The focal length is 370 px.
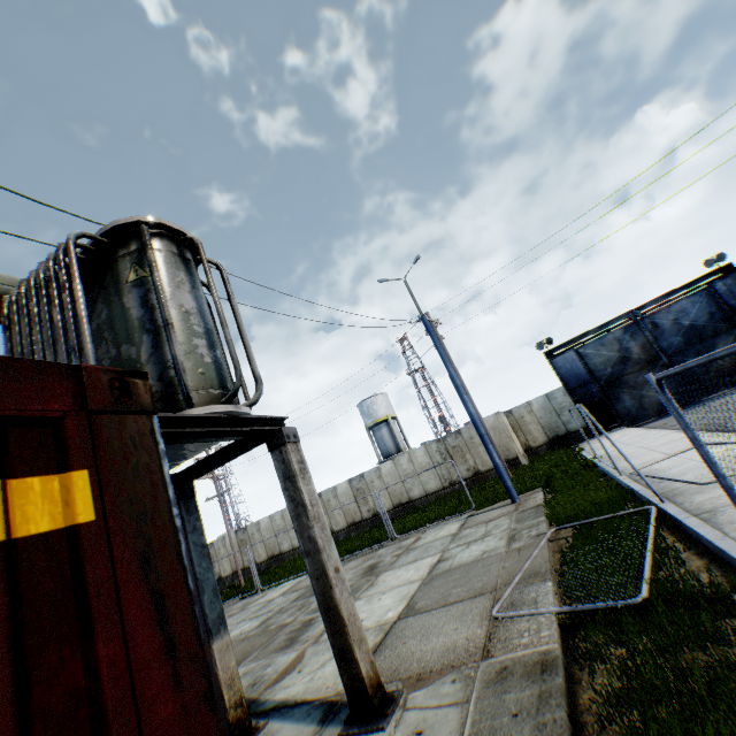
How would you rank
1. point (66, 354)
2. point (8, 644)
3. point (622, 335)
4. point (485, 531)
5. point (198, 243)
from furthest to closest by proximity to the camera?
point (622, 335) → point (485, 531) → point (198, 243) → point (66, 354) → point (8, 644)

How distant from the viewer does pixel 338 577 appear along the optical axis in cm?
458

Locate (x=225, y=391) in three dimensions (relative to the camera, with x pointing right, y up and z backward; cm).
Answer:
(-176, -29, -456)

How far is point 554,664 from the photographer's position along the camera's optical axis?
372 cm

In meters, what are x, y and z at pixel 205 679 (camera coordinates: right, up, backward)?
(-0.51, -0.98, -1.16)

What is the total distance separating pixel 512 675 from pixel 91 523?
4501mm

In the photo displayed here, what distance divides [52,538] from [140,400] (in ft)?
1.75

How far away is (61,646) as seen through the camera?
95 cm

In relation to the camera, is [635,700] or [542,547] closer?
[635,700]

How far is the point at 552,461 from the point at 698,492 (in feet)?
36.8

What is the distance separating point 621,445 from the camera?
15297mm

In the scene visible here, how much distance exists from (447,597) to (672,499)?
4.53 meters

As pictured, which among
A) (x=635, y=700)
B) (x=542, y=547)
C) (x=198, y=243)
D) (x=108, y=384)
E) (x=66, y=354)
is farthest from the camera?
(x=542, y=547)

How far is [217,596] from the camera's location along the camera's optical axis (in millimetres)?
5418

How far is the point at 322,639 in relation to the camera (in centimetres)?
736

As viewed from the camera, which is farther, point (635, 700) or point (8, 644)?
point (635, 700)

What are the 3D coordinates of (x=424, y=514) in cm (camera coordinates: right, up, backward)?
(279, -719, -1805)

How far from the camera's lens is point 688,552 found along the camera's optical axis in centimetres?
513

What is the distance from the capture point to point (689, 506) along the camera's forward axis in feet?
20.3

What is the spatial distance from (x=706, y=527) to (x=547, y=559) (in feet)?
7.76

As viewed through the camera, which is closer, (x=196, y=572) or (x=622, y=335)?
(x=196, y=572)

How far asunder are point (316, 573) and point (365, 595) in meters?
5.76

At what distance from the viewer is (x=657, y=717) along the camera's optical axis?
2582 millimetres
